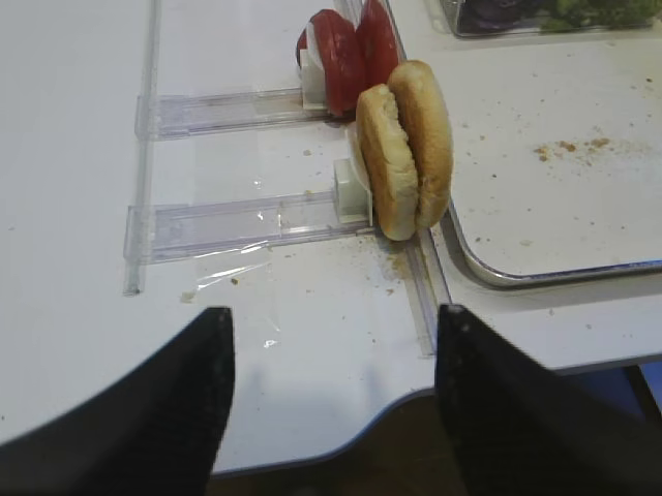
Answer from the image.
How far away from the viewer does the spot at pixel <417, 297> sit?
Approx. 30.0 cm
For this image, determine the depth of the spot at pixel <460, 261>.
Approx. 31.4 cm
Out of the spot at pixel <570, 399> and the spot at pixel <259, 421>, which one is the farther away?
The spot at pixel <259, 421>
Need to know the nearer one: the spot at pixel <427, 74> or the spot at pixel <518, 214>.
The spot at pixel <427, 74>
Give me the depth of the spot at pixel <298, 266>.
Approx. 31.1 cm
